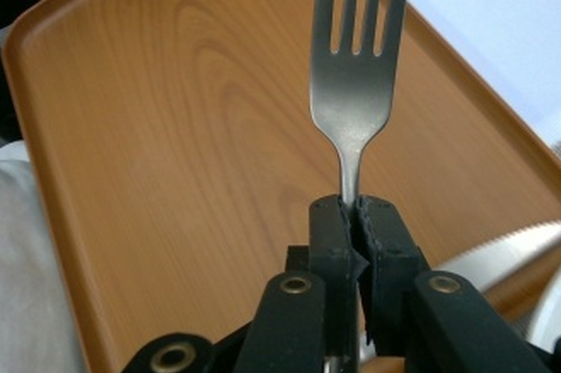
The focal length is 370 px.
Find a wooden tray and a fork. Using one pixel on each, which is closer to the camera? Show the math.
Wooden tray: at (181, 154), depth ≈ 24.1 cm
Fork: at (352, 75), depth ≈ 10.2 cm
Comparison: 10.2 < 24.1
Answer: fork
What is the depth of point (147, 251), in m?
0.227
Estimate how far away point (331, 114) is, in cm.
10.4
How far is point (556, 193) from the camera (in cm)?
18.2
